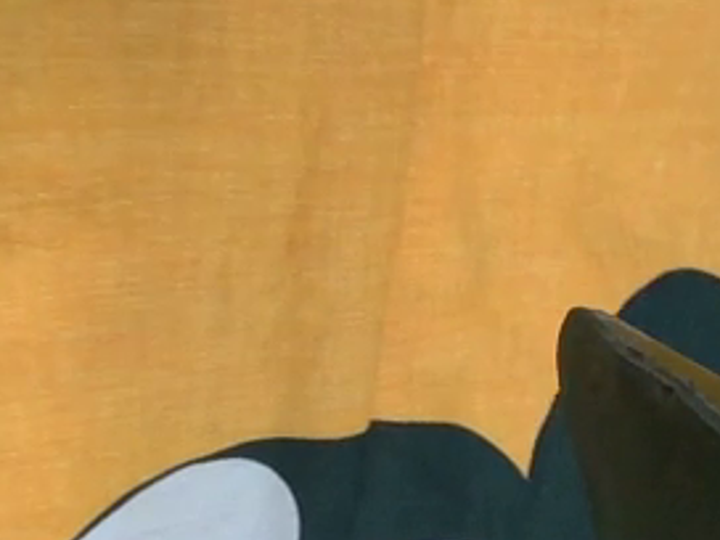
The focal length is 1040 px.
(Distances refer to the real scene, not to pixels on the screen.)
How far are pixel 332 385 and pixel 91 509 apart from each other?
7.9 cm

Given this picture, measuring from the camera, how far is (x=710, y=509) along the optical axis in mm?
105

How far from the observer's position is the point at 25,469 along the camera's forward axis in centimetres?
26.8

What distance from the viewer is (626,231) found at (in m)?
0.371

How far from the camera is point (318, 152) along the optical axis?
27.9 centimetres

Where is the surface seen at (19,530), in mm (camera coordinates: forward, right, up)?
(275, -92, -70)

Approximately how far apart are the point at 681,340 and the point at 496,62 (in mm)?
164

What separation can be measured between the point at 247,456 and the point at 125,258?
0.265 feet

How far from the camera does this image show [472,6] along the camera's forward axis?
29.2 cm

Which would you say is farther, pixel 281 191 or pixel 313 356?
pixel 313 356

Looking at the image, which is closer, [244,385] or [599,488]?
[599,488]

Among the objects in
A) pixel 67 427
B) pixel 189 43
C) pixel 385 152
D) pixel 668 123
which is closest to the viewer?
pixel 189 43

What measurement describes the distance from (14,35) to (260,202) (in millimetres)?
81

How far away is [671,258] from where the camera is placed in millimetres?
392

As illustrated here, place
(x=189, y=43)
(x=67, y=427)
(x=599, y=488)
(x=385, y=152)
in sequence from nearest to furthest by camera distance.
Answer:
(x=599, y=488) → (x=189, y=43) → (x=67, y=427) → (x=385, y=152)

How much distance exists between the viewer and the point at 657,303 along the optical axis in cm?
39.8

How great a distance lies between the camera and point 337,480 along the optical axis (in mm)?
335

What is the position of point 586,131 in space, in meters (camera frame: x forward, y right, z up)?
(0.339, 0.072, 0.045)

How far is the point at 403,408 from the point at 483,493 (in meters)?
0.063

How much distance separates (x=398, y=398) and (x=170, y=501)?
0.081 m

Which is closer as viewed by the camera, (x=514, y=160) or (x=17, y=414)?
(x=17, y=414)

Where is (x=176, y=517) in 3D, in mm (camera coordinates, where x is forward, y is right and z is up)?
(304, -54, -72)

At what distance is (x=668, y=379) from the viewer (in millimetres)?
117
